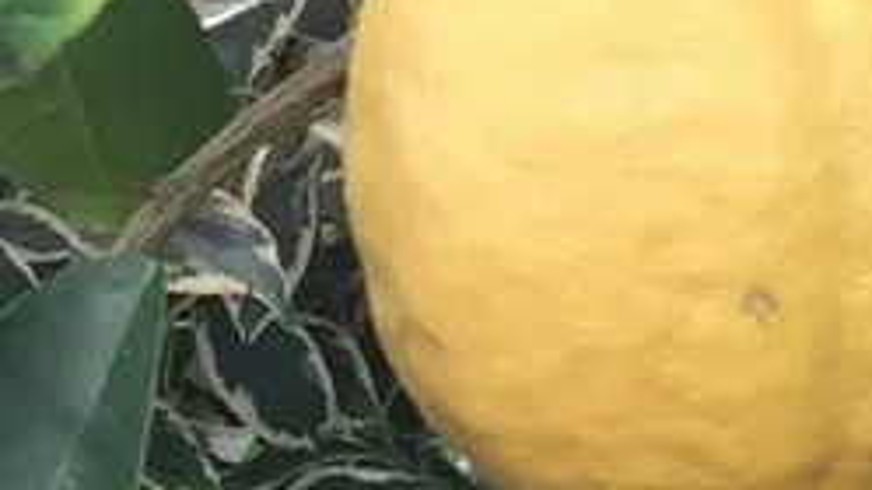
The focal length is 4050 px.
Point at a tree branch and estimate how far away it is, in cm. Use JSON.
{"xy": [236, 148], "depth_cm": 58.0}
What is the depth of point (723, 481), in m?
0.53
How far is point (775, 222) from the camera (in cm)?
51.8
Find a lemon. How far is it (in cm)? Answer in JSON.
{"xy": [705, 155], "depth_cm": 51.6}
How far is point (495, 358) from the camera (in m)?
0.53
